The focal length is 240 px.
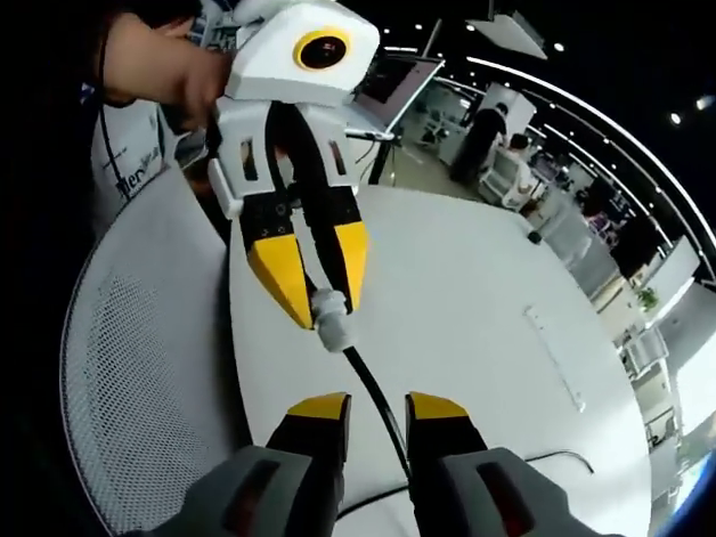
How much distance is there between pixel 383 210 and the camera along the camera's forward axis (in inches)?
21.66

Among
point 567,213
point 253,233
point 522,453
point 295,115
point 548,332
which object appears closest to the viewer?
point 253,233

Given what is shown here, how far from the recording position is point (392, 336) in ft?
1.067

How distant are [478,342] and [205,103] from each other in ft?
1.492

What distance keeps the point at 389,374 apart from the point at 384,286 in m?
0.147

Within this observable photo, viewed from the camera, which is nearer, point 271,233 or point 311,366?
point 271,233

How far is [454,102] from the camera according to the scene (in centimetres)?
399.3

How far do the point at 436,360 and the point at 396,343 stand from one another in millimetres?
66

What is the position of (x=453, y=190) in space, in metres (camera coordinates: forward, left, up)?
(2.849, -1.219, 1.015)

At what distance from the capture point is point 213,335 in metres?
0.257

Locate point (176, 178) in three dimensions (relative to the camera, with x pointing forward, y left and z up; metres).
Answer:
(0.229, 0.235, 0.117)

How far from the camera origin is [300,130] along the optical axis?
0.126 m

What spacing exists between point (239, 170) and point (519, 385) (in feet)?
1.544

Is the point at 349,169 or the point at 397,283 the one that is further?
the point at 397,283

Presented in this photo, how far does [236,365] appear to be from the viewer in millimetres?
237

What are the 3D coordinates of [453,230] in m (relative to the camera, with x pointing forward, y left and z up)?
(0.592, -0.247, 0.100)

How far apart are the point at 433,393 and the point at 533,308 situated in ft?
1.294

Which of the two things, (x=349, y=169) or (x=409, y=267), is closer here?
(x=349, y=169)

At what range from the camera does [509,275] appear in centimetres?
54.1

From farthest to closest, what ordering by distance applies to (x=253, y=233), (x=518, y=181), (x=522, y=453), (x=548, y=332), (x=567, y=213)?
(x=518, y=181), (x=567, y=213), (x=548, y=332), (x=522, y=453), (x=253, y=233)

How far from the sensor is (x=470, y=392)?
29.0cm

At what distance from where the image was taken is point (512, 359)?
352mm

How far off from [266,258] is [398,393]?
24.7cm
